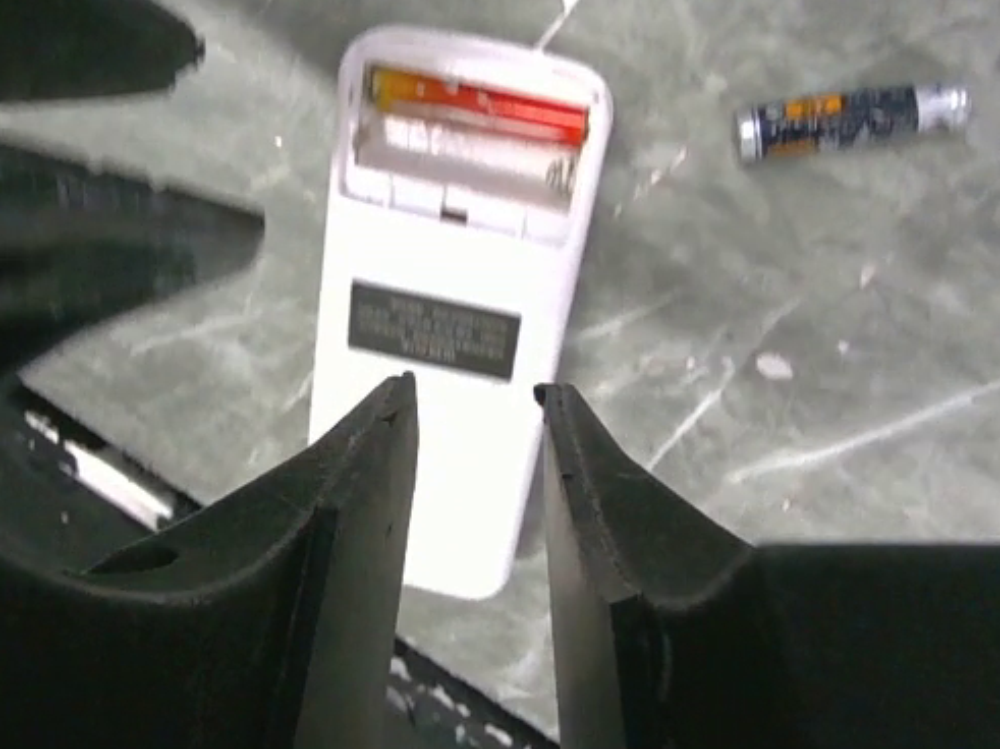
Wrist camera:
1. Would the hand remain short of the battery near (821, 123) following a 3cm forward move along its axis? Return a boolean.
true
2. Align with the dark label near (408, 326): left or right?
left
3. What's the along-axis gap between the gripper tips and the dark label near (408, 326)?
roughly 3.4cm
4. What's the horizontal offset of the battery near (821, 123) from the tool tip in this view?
6.4cm right
